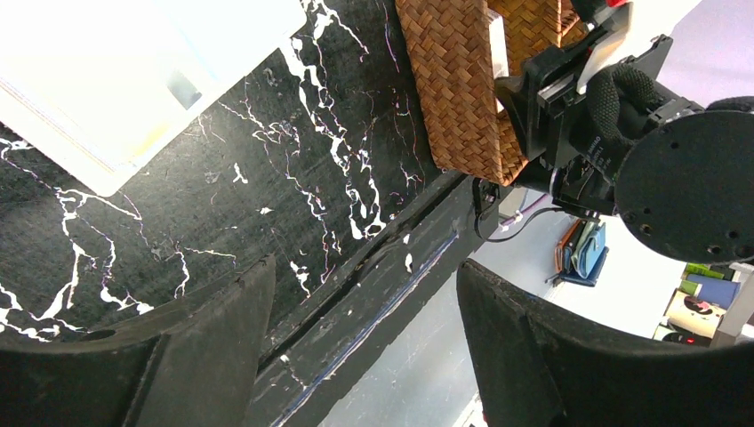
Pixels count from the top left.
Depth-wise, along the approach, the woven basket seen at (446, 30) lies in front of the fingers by 20 centimeters.
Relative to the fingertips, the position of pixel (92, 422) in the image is lower.
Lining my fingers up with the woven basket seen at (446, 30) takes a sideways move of 6 centimeters to the right.
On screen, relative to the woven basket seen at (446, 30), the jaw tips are lower.
